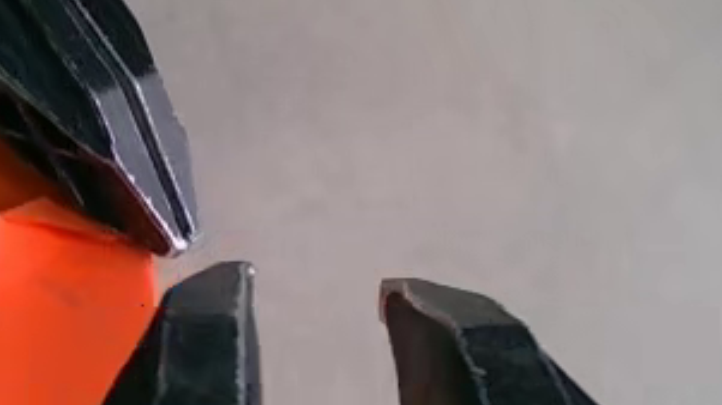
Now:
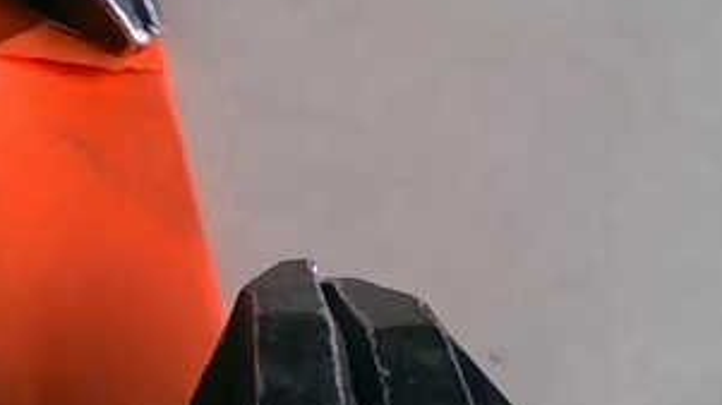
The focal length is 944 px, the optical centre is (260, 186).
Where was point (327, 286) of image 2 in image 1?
on the gripper
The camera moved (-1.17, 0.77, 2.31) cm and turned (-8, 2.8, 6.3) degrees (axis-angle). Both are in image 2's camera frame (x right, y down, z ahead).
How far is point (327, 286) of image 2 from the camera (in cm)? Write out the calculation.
Match in image 1: it moves with the camera, so can't triangulate
Depth ≈ 9.0 cm
